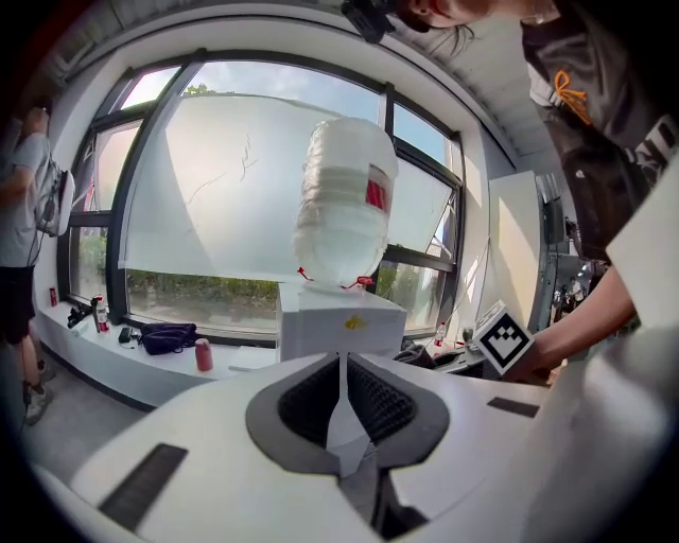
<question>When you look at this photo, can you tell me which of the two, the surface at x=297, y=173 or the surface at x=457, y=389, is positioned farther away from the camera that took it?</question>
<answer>The surface at x=297, y=173.</answer>
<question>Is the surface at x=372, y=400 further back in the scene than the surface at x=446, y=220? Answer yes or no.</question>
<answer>No.</answer>
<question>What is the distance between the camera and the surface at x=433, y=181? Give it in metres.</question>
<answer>1.188 m.</answer>
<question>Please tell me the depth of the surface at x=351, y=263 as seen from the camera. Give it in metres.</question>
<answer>0.360 m.</answer>
